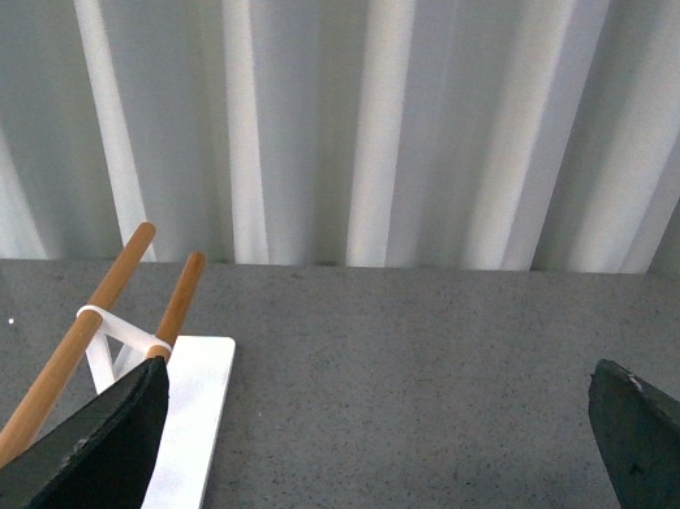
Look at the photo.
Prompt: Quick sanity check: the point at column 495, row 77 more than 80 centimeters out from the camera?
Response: no

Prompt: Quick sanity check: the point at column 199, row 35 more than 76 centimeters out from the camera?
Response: no

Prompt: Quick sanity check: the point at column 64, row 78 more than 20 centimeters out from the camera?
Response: yes

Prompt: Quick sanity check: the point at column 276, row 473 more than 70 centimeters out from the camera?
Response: no

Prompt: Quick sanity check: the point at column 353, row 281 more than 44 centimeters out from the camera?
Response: yes

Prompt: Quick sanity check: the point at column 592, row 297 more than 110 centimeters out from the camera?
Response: no

